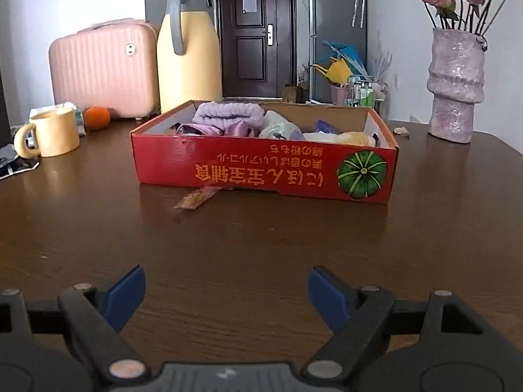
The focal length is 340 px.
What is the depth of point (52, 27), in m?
2.88
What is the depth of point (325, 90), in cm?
308.6
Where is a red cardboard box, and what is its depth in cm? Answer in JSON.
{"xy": [308, 169], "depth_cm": 37.7}
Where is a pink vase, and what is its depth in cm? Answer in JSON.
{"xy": [459, 53], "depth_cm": 52.2}
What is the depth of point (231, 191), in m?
0.42
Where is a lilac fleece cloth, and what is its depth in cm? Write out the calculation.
Pixel: (223, 116)
Edges: (195, 115), (263, 117)
Size in pixels = √((263 - 195)² + (117 - 115)²) = 68 px
True size ≈ 10.7 cm
Distance from the camera = focal length · true size / size in pixels = 340 · 10.7 / 68 = 53.5 cm
